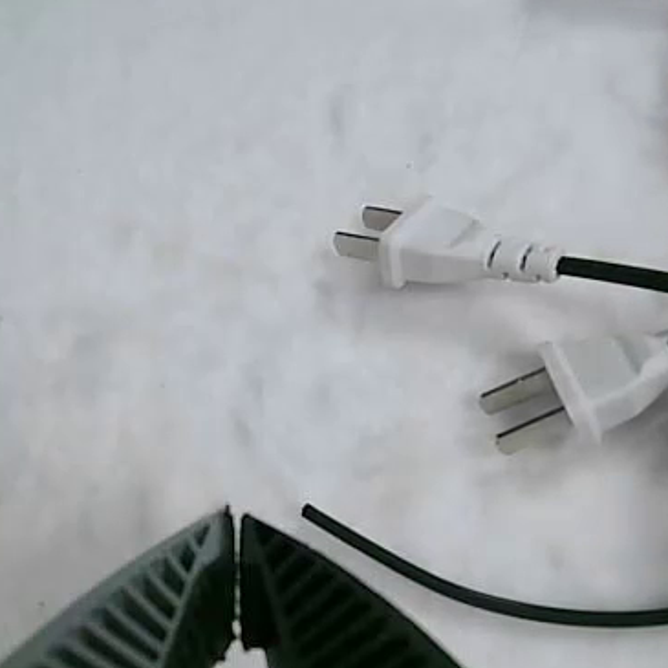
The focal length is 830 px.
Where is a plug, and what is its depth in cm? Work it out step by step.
Position in the image: (601, 379)
Endpoints: (610, 336), (625, 421)
Apparent size = sqrt((625 - 610)**2 + (421 - 336)**2) = 86 px
Actual size ~ 1.7 cm
Depth = focal length * actual size / apparent size = 830 * 1.7 / 86 = 16.4 cm
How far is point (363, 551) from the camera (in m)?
0.160
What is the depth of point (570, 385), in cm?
15.4
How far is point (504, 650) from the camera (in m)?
0.153
